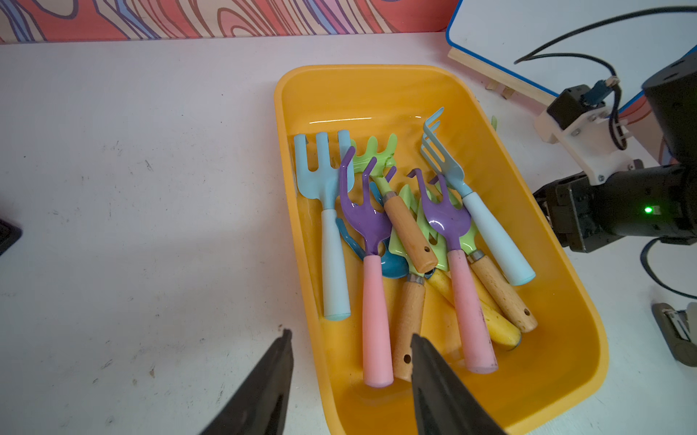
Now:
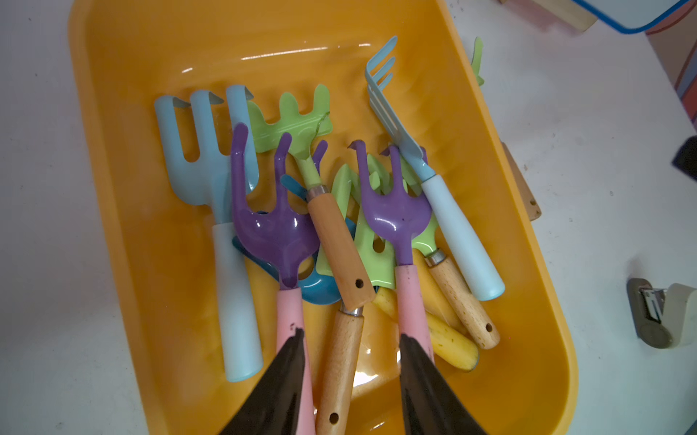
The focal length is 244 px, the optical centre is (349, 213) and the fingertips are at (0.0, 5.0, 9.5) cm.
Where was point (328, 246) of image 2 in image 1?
[399, 227]
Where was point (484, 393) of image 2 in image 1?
[527, 369]
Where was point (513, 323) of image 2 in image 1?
[547, 313]
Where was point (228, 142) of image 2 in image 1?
[337, 160]
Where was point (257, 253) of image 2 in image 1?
[352, 229]
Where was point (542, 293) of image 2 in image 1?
[570, 281]
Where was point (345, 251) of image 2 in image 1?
[413, 230]
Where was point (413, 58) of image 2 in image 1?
[450, 125]
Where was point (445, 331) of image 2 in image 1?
[490, 309]
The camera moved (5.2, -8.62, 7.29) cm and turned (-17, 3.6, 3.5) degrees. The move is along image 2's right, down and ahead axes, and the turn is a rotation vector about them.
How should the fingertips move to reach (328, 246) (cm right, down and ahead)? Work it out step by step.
Same point in image 1: (399, 227)
Lens distortion: small
Without the rotation = (399, 227) rotated by (17, -3.6, -3.5) degrees = (383, 151)
Disparity in y = 151 - 246 = -95 px
Pixels from centre = 151 - 213 = -62 px
Depth = (focal length · move down - pixels from centre · move ahead) / disparity = (244 · (-8.62) - (-62) · 7.29) / (-95) = (-2103.28 - (-451.98)) / (-95) = -1651.3 / (-95) = 17.4 cm
Right of the camera ≈ -1.5 cm
Down from the camera ≈ 2.1 cm
From the fingertips = (right, down, depth) - fingertips = (-1.5, 2.1, 17.4) - (0.0, 5.0, 9.5) = (-1.5, -2.9, 7.9) cm
Between the fingers? no
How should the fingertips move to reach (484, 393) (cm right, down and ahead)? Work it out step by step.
Same point in image 1: (527, 369)
Lens distortion: small
Without the rotation = (527, 369) rotated by (17, -3.6, -3.5) degrees = (491, 269)
Disparity in y = 269 - 393 = -124 px
Pixels from centre = 269 - 213 = 56 px
Depth = (focal length · move down - pixels from centre · move ahead) / disparity = (244 · (-8.62) - 56 · 7.29) / (-124) = (-2103.28 - 408.24) / (-124) = -2511.52 / (-124) = 20.3 cm
Right of the camera ≈ 11.3 cm
Down from the camera ≈ 14.1 cm
From the fingertips = (right, down, depth) - fingertips = (11.3, 14.1, 20.3) - (0.0, 5.0, 9.5) = (11.3, 9.1, 10.8) cm
Between the fingers? no
